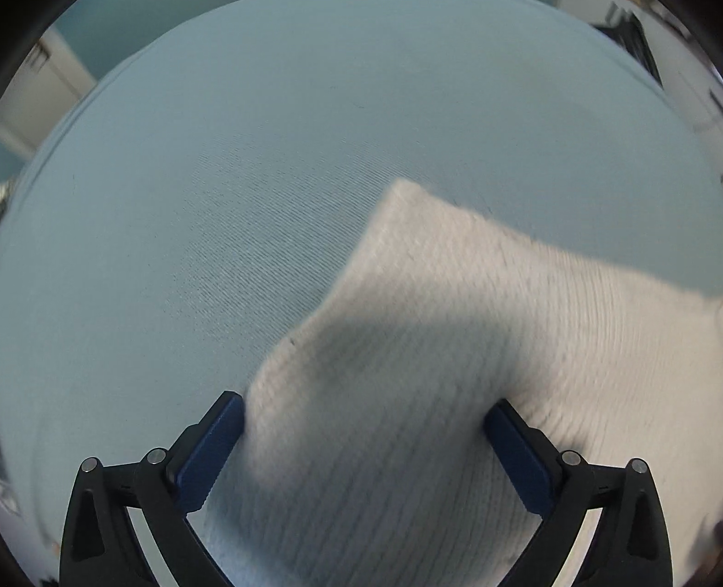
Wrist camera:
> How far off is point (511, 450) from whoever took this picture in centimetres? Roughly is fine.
8
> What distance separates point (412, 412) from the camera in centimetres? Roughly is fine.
10
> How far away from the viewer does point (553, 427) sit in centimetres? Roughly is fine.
9
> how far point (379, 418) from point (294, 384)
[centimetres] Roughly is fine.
3
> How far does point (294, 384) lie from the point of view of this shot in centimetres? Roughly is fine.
10
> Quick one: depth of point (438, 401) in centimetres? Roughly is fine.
10
